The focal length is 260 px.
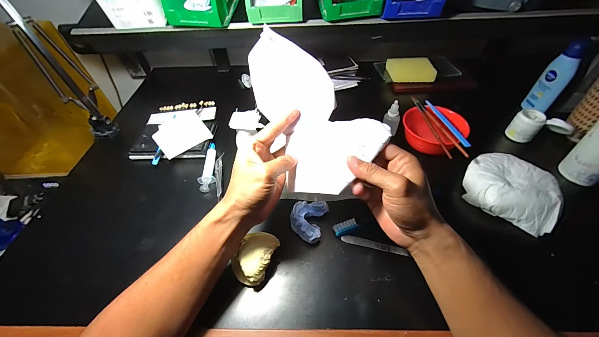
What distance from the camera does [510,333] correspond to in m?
0.238

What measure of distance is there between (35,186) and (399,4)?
93.0cm

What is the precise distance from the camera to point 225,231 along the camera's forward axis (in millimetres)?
297

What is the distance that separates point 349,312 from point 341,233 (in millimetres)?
104

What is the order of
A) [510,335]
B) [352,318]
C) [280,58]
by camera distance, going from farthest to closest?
[280,58] → [352,318] → [510,335]

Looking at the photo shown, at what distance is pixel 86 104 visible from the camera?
500mm

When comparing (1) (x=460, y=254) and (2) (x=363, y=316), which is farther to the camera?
(2) (x=363, y=316)

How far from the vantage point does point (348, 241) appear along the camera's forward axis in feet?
1.245

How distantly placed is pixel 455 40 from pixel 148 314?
866 mm

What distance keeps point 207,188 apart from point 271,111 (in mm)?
188

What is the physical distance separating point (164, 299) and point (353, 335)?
0.698 feet

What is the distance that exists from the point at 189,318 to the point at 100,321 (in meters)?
0.083

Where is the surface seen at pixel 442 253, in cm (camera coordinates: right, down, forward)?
(14.8, 8.8, 26.4)

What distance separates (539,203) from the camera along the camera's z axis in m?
0.360

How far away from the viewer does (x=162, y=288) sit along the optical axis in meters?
0.264

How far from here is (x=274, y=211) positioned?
1.363ft

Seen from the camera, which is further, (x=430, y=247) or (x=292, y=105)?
(x=292, y=105)

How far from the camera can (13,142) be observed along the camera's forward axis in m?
0.937

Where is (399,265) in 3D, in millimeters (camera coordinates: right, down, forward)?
(138, 133, 350)

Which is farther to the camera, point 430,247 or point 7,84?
point 7,84

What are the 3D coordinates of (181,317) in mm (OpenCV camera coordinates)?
(-125, 159, 271)

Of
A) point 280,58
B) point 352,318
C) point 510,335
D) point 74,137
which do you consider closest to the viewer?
point 510,335

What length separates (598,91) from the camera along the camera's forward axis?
43.8 cm
